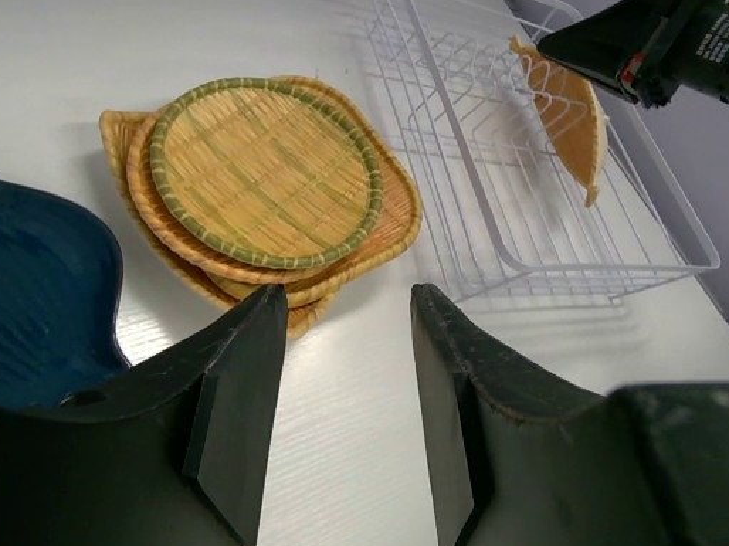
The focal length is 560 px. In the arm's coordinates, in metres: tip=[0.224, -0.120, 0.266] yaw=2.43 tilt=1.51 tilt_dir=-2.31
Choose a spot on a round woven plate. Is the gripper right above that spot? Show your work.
Round woven plate: at (265, 170)
Where the gripper would land: (170, 478)
Error right in the picture ≈ 0.021 m
Error up in the picture ≈ 0.216 m
Picture right, in the arm's axes = (cos(yaw), sin(yaw)) = (cos(2.43), sin(2.43)) = (-0.757, 0.653)
Picture up, in the arm's axes = (-sin(yaw), cos(yaw)) = (-0.653, -0.757)
Move = error right * picture right + error up * picture up = 0.021 * (-0.757, 0.653) + 0.216 * (-0.653, -0.757) = (-0.157, -0.150) m
Target = tip + move = (0.224, -0.120) + (-0.157, -0.150) = (0.067, -0.270) m
Length of the move = sqrt((-0.157)^2 + (-0.150)^2) = 0.217 m
Lined up (within 0.02 m)? 0.217 >= 0.02, so no
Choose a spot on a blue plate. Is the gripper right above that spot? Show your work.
Blue plate: at (16, 270)
Where the gripper would land: (170, 478)
Error right in the picture ≈ -0.120 m
Error up in the picture ≈ 0.109 m
Picture right, in the arm's axes = (cos(yaw), sin(yaw)) = (cos(2.43), sin(2.43)) = (-0.757, 0.653)
Picture up, in the arm's axes = (-sin(yaw), cos(yaw)) = (-0.653, -0.757)
Move = error right * picture right + error up * picture up = -0.120 * (-0.757, 0.653) + 0.109 * (-0.653, -0.757) = (0.020, -0.161) m
Target = tip + move = (0.224, -0.120) + (0.020, -0.161) = (0.244, -0.281) m
Length of the move = sqrt(0.020^2 + (-0.161)^2) = 0.162 m
Lined up (within 0.02 m)? 0.162 >= 0.02, so no
